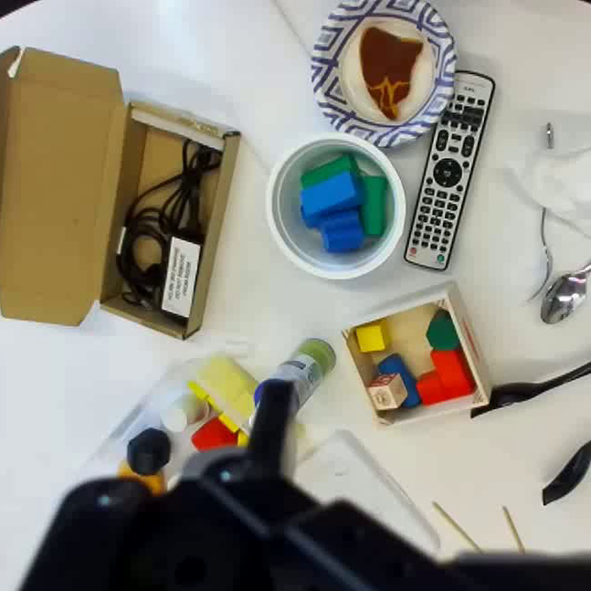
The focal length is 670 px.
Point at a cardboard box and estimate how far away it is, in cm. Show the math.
Location: (80, 149)
Edge pixels: (90, 310), (115, 70)
Size in pixels = sqrt((115 - 90)^2 + (310 - 70)^2) = 241 px
Real size ≈ 30.0 cm
Distance = focal length * real size / size in pixels = 670 * 30.0 / 241 = 83.4 cm
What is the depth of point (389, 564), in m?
0.086
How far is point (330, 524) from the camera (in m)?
0.094
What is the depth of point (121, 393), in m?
0.963
